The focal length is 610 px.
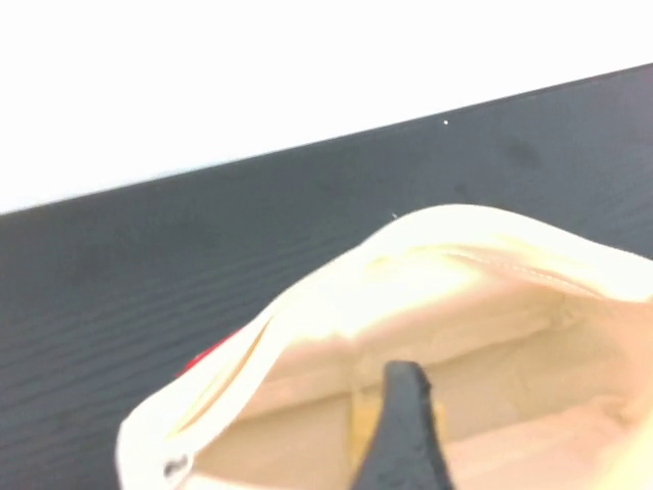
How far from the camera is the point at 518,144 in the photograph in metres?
0.371

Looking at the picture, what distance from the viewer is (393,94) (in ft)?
1.200

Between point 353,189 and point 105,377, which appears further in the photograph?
point 353,189

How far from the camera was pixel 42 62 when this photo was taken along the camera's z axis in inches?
11.29

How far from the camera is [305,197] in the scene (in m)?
0.328

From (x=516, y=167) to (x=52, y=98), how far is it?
252mm

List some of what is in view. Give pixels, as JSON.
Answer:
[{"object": "yellow-tan eraser", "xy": [359, 434]}]

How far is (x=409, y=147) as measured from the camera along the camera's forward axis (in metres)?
0.357

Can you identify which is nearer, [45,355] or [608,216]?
[45,355]

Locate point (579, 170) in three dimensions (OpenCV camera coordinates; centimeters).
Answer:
(15.2, -4.9, 36.8)

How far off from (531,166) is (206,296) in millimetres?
204

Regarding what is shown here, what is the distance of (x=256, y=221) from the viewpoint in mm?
316

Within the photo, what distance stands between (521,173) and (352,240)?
0.115 meters

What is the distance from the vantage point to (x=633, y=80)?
0.416m

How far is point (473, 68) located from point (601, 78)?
0.327 feet

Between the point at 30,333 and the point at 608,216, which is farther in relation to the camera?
the point at 608,216

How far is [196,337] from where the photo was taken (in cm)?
27.9

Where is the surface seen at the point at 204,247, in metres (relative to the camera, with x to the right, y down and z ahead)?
(-0.058, -0.003, 0.302)
